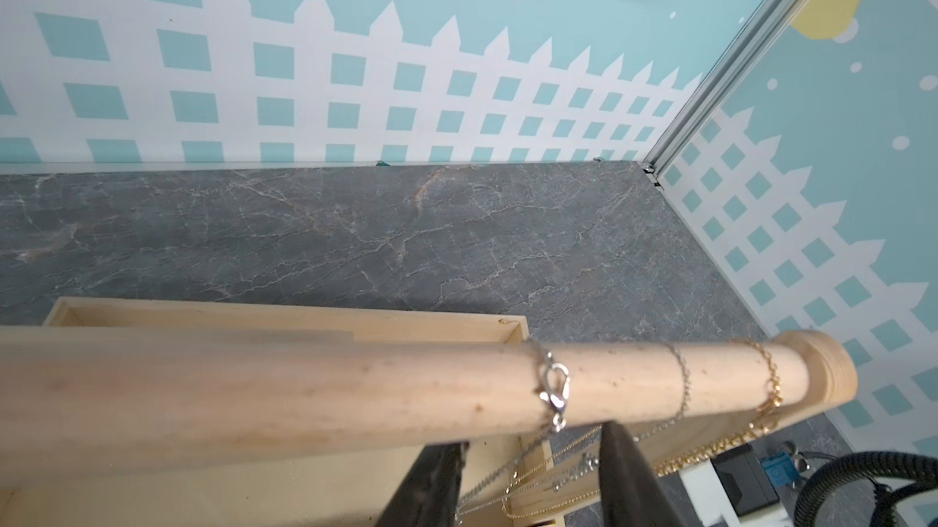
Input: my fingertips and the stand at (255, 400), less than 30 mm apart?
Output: No.
